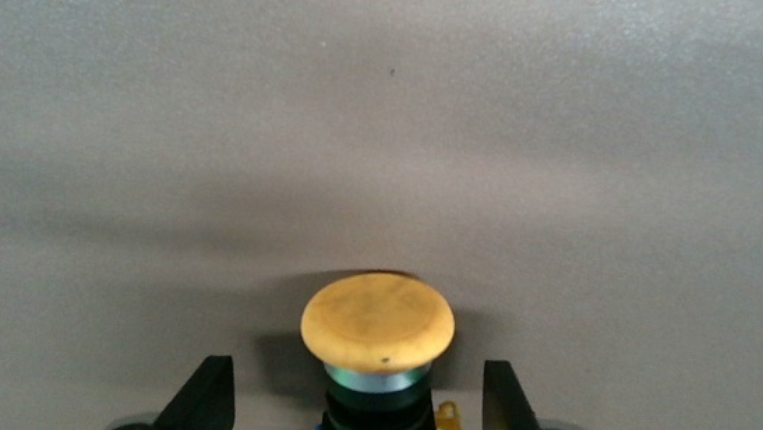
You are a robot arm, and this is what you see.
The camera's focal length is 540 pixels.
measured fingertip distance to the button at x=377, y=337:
1.8 inches.
